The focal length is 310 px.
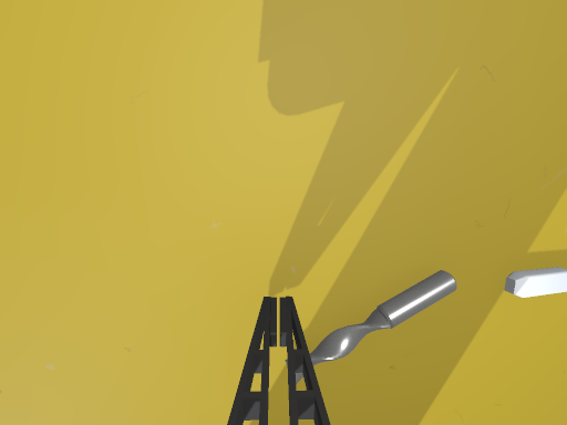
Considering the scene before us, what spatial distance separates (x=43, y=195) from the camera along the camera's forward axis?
96mm

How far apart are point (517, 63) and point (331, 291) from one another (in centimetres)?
13.7

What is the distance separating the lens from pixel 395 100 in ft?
0.417

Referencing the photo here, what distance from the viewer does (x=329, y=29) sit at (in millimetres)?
114

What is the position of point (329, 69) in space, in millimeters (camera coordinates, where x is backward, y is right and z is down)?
(-116, 18, -55)

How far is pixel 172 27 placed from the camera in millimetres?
98

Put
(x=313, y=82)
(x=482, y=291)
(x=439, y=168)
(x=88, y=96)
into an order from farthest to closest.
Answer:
1. (x=482, y=291)
2. (x=439, y=168)
3. (x=313, y=82)
4. (x=88, y=96)

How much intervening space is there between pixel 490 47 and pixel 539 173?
0.235 feet

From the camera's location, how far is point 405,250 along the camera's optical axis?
142 millimetres

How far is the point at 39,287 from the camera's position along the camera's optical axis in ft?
0.327

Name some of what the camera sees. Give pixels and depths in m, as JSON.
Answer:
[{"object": "plug", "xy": [537, 282], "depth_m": 0.161}]

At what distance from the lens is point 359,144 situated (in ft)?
0.412

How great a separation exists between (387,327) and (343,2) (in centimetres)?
13.1

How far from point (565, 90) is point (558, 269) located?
0.096 m

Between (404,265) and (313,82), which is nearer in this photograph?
(313,82)

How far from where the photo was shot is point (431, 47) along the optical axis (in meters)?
0.128

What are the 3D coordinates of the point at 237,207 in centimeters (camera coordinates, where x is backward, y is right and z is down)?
(-11.5, -1.7, -0.2)

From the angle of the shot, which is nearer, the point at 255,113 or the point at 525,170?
the point at 255,113
